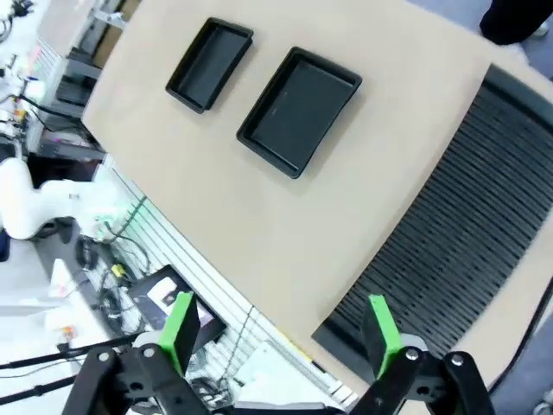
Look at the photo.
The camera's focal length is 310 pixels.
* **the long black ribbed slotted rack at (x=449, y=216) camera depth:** 38 centimeters
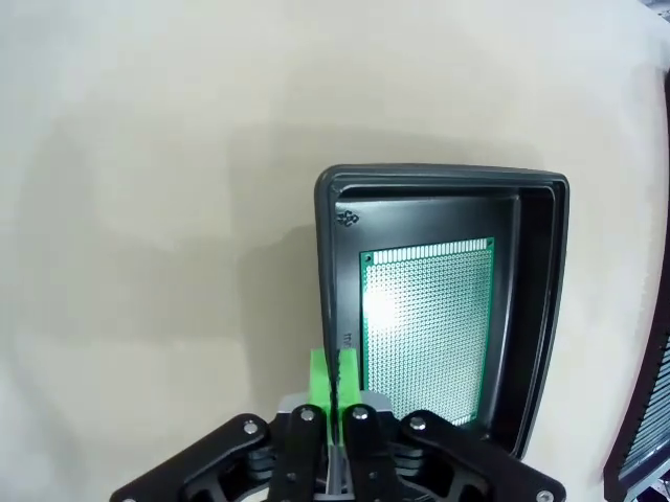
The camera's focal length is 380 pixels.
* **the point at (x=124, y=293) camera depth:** 16 centimeters
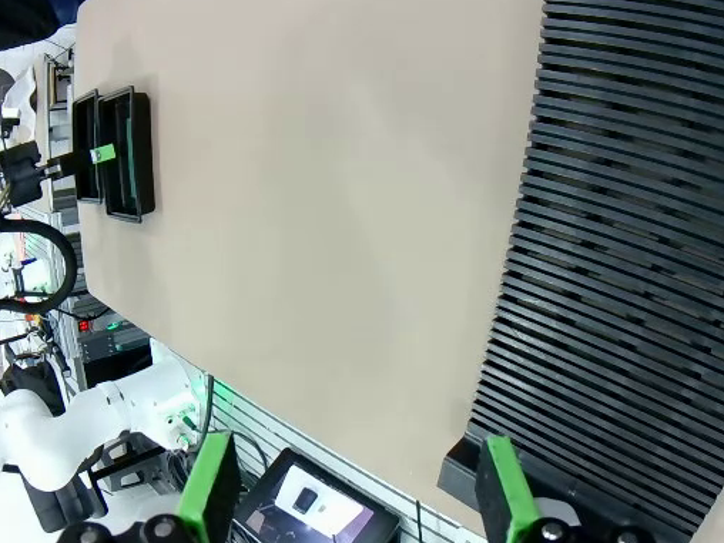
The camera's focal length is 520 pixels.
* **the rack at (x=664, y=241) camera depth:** 24 centimeters
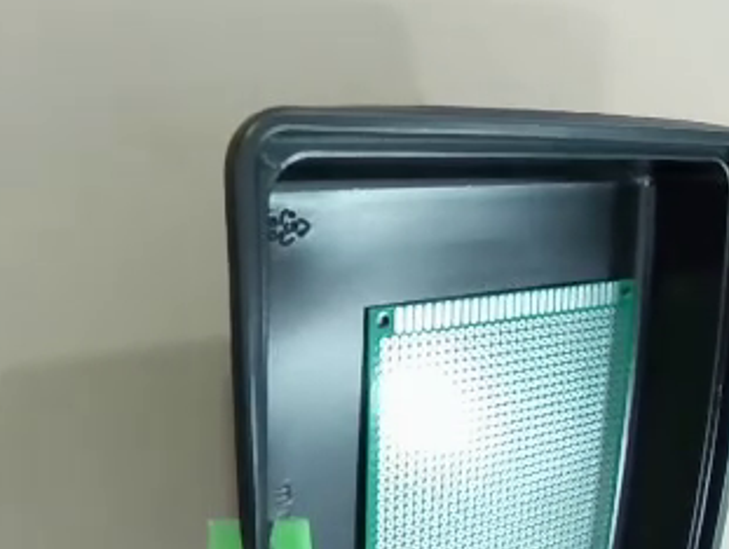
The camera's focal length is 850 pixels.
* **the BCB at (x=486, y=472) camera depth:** 17 centimeters
